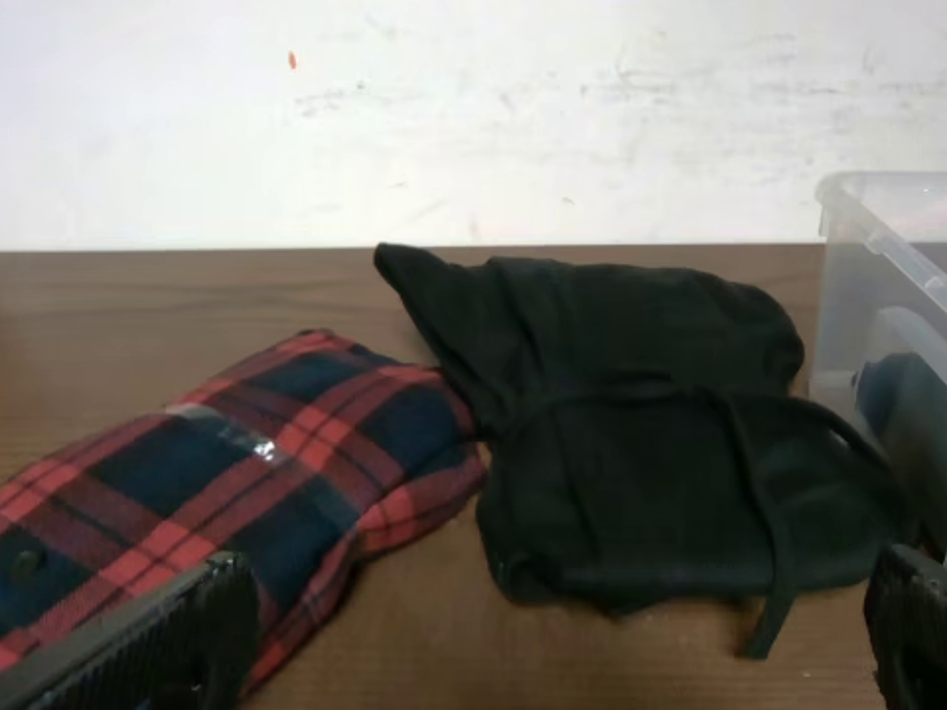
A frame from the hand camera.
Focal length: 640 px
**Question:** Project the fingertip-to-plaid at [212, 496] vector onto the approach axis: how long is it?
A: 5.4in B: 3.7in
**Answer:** A

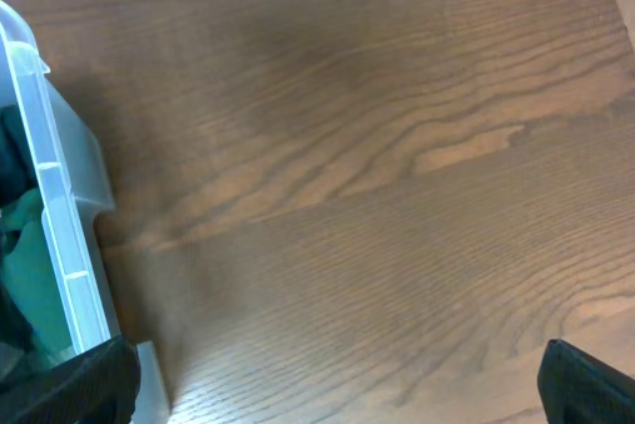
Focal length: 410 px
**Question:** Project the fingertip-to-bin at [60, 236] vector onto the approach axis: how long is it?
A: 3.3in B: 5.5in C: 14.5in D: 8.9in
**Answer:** A

